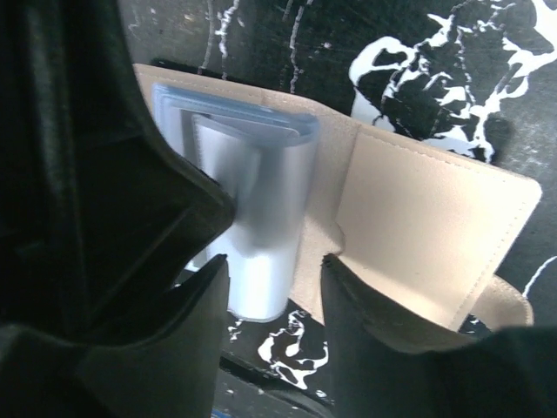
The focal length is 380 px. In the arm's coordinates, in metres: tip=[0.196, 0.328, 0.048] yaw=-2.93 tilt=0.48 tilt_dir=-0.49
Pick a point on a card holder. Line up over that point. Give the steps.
Card holder: at (419, 212)
Where the gripper would land: (285, 241)
Error right in the image ≈ 0.050 m
Error up in the image ≈ 0.022 m
Image right, in the arm's axes = (cos(yaw), sin(yaw)) = (cos(-2.93), sin(-2.93)) = (-0.978, -0.210)
Image up, in the arm's axes = (-sin(yaw), cos(yaw)) = (0.210, -0.978)
Move = error right × image right + error up × image up = 0.050 × (-0.978, -0.210) + 0.022 × (0.210, -0.978) = (-0.044, -0.032) m
New position = tip + move = (0.196, 0.328) + (-0.044, -0.032) = (0.152, 0.296) m
Length of the move = √((-0.044)² + (-0.032)²) = 0.054 m
Lined up before moving (within 0.02 m)? 0.054 ≥ 0.02, so no
